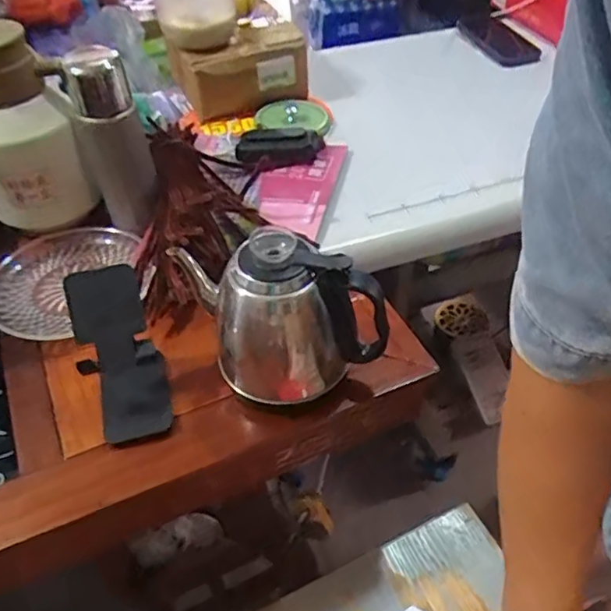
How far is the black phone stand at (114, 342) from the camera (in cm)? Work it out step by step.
Endpoints: (96, 268), (148, 439)
True size ≈ 17.3 cm
Size in the image = √((148 - 96)² + (439 - 268)²) = 179 px
Focal length ≈ 590 px
Distance from the camera = focal length · true size / size in the image = 590 · 17.3 / 179 = 57.0 cm
